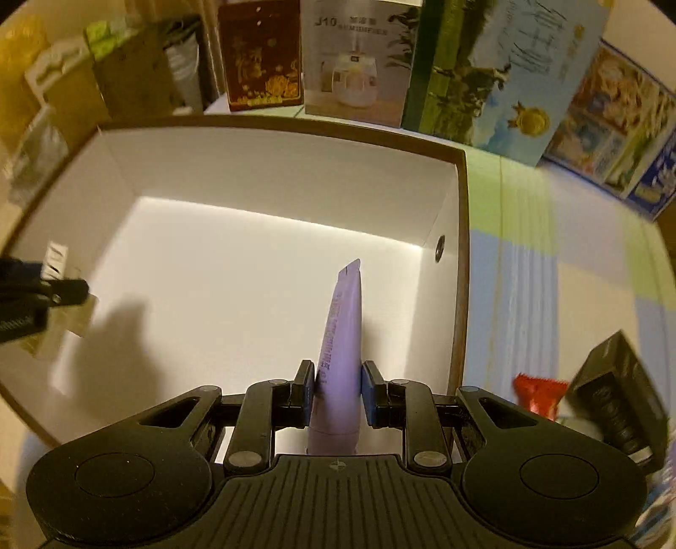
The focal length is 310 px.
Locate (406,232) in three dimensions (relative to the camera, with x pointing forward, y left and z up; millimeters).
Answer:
(273, -61, 52)

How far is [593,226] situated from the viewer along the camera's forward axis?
1.054 feet

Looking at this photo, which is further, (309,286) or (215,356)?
(309,286)

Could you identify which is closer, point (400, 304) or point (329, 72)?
point (400, 304)

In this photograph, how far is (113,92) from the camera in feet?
2.029

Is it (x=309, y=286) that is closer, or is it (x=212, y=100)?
(x=309, y=286)

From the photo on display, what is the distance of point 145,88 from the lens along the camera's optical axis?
0.770 m

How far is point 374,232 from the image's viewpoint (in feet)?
0.938

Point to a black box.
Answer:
[617, 393]

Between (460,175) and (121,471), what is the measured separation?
0.216 m

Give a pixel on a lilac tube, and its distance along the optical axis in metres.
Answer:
(343,338), 0.130 metres

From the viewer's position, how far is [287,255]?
0.918 feet

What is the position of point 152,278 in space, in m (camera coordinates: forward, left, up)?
(0.267, 0.178, 0.012)

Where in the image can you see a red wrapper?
[536, 393]

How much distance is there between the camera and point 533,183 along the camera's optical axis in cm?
34.8

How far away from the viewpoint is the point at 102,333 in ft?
0.787

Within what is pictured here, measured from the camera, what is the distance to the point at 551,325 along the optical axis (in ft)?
0.845

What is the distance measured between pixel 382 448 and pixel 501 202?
0.296m

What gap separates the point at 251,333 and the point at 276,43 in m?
0.353

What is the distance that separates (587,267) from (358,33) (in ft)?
1.244
